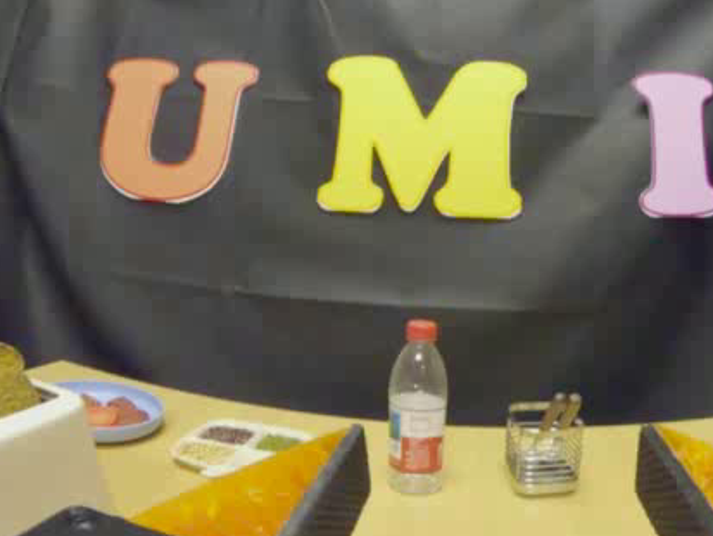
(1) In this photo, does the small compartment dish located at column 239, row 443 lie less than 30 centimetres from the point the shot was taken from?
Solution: no
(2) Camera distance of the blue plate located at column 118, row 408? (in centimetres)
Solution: Close to 71.8 centimetres.
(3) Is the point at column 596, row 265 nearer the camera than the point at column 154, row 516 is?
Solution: no
